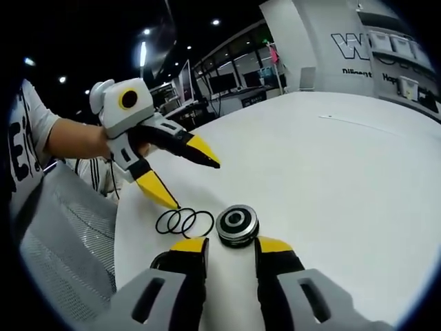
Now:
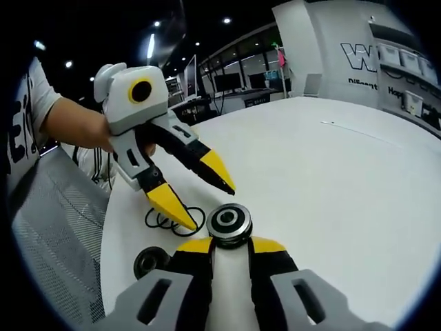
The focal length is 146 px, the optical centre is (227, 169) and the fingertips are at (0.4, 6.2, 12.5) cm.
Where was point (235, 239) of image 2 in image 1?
[243, 239]
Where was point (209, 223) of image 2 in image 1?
[218, 225]
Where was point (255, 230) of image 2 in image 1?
[262, 229]
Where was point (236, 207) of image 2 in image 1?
[242, 208]
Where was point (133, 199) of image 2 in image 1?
[142, 206]
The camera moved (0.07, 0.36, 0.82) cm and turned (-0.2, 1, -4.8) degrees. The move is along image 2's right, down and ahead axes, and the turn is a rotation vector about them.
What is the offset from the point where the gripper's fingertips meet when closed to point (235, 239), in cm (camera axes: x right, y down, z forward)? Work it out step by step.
Match in image 1: (243, 239)
Lens distortion: small
Corrected for the turn = (243, 239) rotated by (0.2, -1, 4.8) degrees = (235, 239)
Parallax in x = 235 - 235 = 0 px, too small to triangulate
Depth ~ 11.6 cm
Right of the camera ~ 0.8 cm
Down from the camera ~ 6.0 cm
Offset = (right, down, depth) - fingertips = (0.8, 6.0, 11.6) - (0.4, 6.2, 12.5) = (0.4, -0.2, -0.9) cm
Between the fingers? yes
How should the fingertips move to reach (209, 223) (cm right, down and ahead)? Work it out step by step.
Match in image 1: (218, 225)
Lens distortion: small
Corrected for the turn = (218, 225) rotated by (0.2, -1, 4.8) degrees = (211, 223)
Parallax in x = 211 - 209 = 2 px, too small to triangulate
Depth ~ 13.1 cm
Right of the camera ~ -1.7 cm
Down from the camera ~ 5.1 cm
Offset = (right, down, depth) - fingertips = (-1.7, 5.1, 13.1) - (0.4, 6.2, 12.5) = (-2.1, -1.1, 0.6) cm
Between the fingers? maybe
